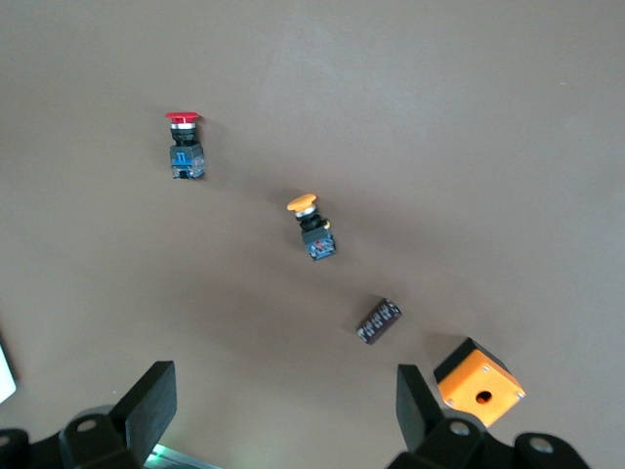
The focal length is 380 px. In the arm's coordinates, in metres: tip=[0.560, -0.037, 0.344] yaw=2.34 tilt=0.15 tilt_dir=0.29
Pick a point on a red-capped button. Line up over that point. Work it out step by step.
Red-capped button: at (184, 147)
Where the gripper would land: (321, 219)
Gap right in the picture ≈ -0.163 m
Gap up in the picture ≈ 0.092 m
Picture right, in the arm's axes = (cos(yaw), sin(yaw)) = (cos(2.34), sin(2.34)) = (-0.696, 0.718)
Picture up, in the arm's axes = (-sin(yaw), cos(yaw)) = (-0.718, -0.696)
Move = gap right × picture right + gap up × picture up = -0.163 × (-0.696, 0.718) + 0.092 × (-0.718, -0.696) = (0.047, -0.181) m
New position = tip + move = (0.560, -0.037) + (0.047, -0.181) = (0.607, -0.218) m
Distance to move = √(0.047² + (-0.181)²) = 0.187 m
Lined up to begin with (within 0.02 m)? 0.187 ≥ 0.02, so no
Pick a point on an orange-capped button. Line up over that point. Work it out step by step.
Orange-capped button: at (312, 228)
Where the gripper would land: (321, 219)
Gap right in the picture ≈ -0.010 m
Gap up in the picture ≈ -0.010 m
Picture right, in the arm's axes = (cos(yaw), sin(yaw)) = (cos(2.34), sin(2.34)) = (-0.696, 0.718)
Picture up, in the arm's axes = (-sin(yaw), cos(yaw)) = (-0.718, -0.696)
Move = gap right × picture right + gap up × picture up = -0.010 × (-0.696, 0.718) + (-0.010) × (-0.718, -0.696) = (0.014, 0.000) m
New position = tip + move = (0.560, -0.037) + (0.014, 0.000) = (0.574, -0.037) m
Distance to move = √(0.014² + 0.000²) = 0.014 m
Lined up to begin with (within 0.02 m)? 0.014 < 0.02, so yes
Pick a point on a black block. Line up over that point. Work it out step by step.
Black block: at (378, 321)
Where the gripper would land: (321, 219)
Gap right in the picture ≈ 0.077 m
Gap up in the picture ≈ -0.141 m
Picture right, in the arm's axes = (cos(yaw), sin(yaw)) = (cos(2.34), sin(2.34)) = (-0.696, 0.718)
Picture up, in the arm's axes = (-sin(yaw), cos(yaw)) = (-0.718, -0.696)
Move = gap right × picture right + gap up × picture up = 0.077 × (-0.696, 0.718) + (-0.141) × (-0.718, -0.696) = (0.048, 0.153) m
New position = tip + move = (0.560, -0.037) + (0.048, 0.153) = (0.608, 0.116) m
Distance to move = √(0.048² + 0.153²) = 0.160 m
Lined up to begin with (within 0.02 m)? 0.160 ≥ 0.02, so no
